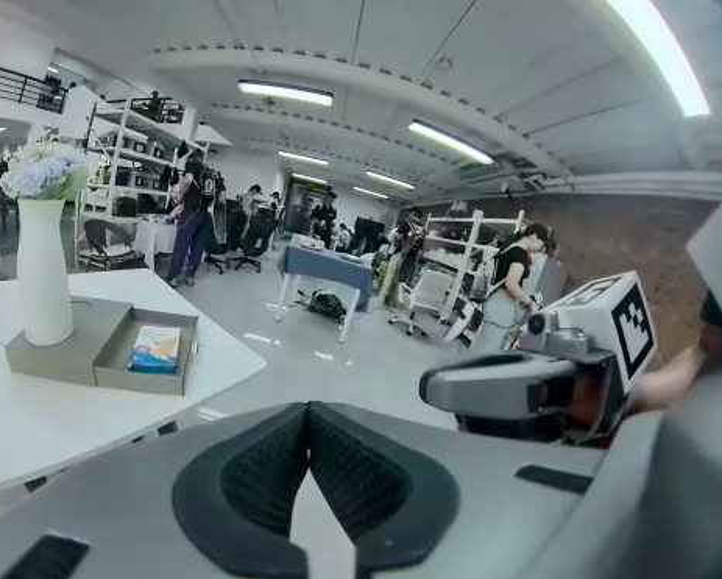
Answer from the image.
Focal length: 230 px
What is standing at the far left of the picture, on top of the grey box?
It is a white vase holding flowers.
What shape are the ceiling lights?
Long and rectangular
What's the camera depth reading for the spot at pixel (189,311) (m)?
roughly 0.56 m
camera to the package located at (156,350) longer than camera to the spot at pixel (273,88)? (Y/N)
N
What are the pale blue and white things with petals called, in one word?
Flowers
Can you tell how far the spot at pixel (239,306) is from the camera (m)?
roughly 2.27 m
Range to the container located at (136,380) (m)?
roughly 0.25 m
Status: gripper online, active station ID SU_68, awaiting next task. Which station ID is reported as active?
Station SU_68
